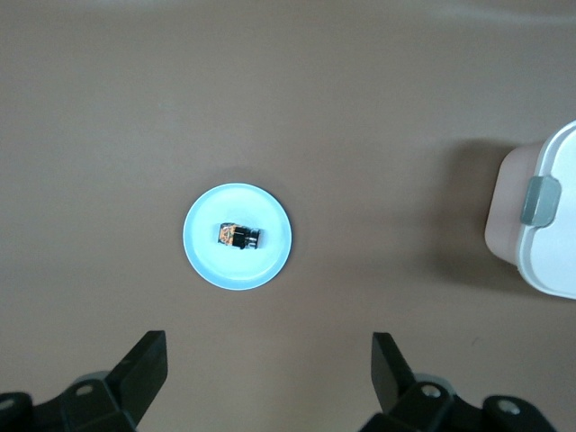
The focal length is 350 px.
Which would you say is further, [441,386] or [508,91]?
[508,91]

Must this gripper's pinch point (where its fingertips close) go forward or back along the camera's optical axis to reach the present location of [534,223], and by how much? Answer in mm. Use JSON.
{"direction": "forward", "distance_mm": 286}

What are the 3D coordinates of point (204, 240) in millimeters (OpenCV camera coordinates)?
(-152, 37, 618)

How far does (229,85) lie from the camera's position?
58.7 cm

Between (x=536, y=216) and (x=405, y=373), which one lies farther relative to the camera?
(x=536, y=216)

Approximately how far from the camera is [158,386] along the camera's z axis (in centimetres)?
14.1

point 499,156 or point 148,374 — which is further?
point 499,156

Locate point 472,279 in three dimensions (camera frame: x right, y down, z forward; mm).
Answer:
(324, 107, 621)

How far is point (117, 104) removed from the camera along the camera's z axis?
1.945ft

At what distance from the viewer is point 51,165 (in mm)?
606

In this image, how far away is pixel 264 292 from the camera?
2.063 feet

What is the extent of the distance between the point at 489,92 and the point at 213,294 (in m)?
0.591

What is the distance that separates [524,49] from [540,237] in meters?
0.333

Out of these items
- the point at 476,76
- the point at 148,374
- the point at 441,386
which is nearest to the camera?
the point at 441,386

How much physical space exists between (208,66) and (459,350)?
0.673 metres

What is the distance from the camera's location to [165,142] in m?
0.600

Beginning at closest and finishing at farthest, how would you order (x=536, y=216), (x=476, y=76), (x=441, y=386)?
(x=441, y=386), (x=536, y=216), (x=476, y=76)

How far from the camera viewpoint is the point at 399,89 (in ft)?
1.916

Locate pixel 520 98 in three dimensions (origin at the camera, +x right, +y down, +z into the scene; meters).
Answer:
(0.388, -0.205, 0.583)

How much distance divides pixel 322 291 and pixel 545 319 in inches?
16.14

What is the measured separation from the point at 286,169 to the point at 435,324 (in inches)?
15.27

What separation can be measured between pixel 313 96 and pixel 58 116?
43.9 centimetres

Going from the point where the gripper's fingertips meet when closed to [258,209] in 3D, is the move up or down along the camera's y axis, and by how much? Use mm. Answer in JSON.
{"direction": "up", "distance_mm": 81}

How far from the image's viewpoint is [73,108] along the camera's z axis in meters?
0.594

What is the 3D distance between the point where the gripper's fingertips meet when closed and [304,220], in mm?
454

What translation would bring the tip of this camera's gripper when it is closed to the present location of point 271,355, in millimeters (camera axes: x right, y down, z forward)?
(-26, 189, 479)

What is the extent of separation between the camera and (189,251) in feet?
2.002
